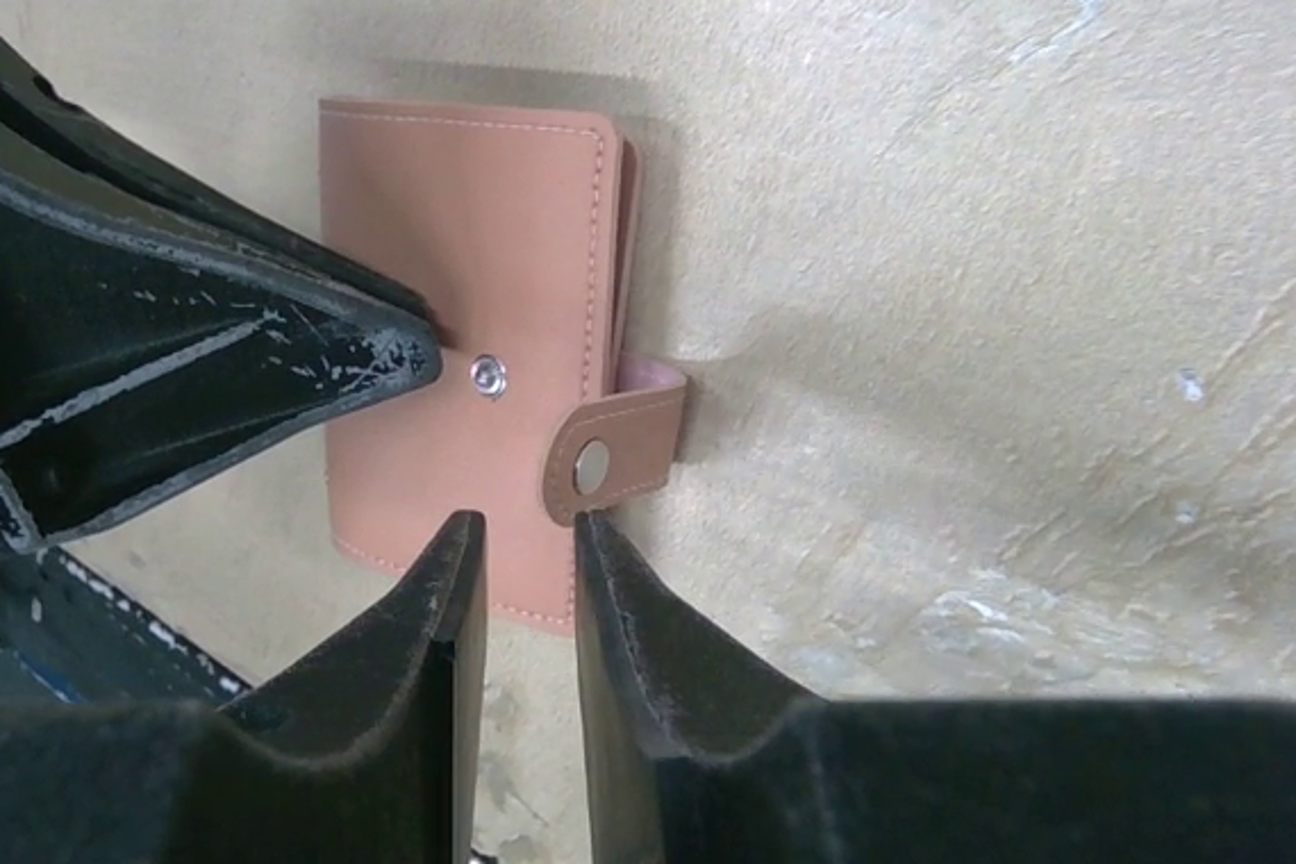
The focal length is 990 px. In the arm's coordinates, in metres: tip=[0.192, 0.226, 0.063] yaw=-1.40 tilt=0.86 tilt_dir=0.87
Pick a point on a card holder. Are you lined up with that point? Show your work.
Card holder: pixel (476, 196)
Spot straight below the gripper: (639, 474)
Error right in the image ≈ -0.040 m
Error up in the image ≈ 0.045 m
Image right, in the arm's axes = (cos(yaw), sin(yaw)) = (cos(-1.40), sin(-1.40)) = (0.170, -0.985)
Image up, in the arm's axes = (-sin(yaw), cos(yaw)) = (0.985, 0.170)
Move = error right × image right + error up × image up = -0.040 × (0.170, -0.985) + 0.045 × (0.985, 0.170) = (0.038, 0.047) m
Goal = tip + move = (0.192, 0.226) + (0.038, 0.047) = (0.230, 0.273) m
Distance to move = √(0.038² + 0.047²) = 0.060 m
Lined up (within 0.02 m)? 0.060 ≥ 0.02, so no
